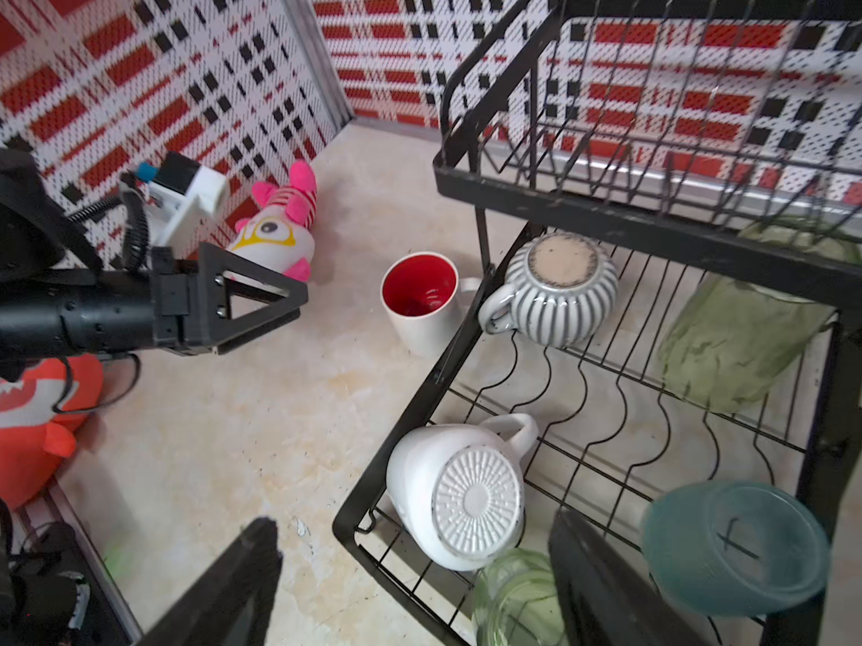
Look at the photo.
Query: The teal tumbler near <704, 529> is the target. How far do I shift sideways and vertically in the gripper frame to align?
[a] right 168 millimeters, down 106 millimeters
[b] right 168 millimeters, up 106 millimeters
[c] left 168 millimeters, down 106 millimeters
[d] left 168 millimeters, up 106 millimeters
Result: a
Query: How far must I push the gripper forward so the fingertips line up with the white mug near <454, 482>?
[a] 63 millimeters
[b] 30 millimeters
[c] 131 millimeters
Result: c
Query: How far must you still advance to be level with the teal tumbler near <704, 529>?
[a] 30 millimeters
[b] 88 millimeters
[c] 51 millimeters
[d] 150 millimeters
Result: b
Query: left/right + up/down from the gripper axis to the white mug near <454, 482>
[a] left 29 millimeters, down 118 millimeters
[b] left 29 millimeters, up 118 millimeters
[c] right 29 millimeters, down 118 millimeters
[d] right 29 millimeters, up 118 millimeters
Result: c
